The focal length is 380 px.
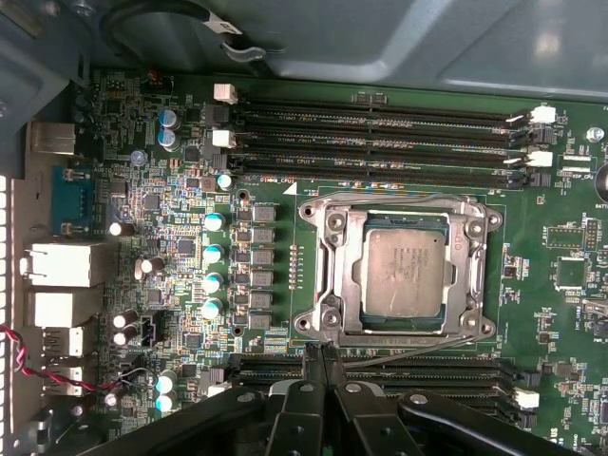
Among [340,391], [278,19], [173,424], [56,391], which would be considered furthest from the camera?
[56,391]

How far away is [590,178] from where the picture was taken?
196 mm

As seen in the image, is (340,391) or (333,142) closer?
(340,391)

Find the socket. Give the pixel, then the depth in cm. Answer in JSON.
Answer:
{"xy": [329, 275], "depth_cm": 18.4}

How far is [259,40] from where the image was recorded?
0.519 feet

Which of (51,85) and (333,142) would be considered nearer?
(51,85)

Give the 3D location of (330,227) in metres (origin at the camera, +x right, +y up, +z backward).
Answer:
(0.013, 0.004, -0.181)

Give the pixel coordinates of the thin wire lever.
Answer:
(408, 351)

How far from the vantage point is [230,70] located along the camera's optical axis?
0.182m

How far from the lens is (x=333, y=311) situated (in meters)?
0.182

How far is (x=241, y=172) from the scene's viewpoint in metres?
0.176

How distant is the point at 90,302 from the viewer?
6.64 inches

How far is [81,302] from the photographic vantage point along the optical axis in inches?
6.35

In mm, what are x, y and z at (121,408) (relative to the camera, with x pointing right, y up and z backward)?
(-90, -86, -186)

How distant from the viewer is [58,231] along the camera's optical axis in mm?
171

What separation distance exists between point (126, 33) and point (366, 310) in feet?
0.513

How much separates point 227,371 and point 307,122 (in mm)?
124

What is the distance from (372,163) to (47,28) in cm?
13.8

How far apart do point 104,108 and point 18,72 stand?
69mm

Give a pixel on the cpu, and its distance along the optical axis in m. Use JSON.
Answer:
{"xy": [403, 280], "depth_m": 0.184}
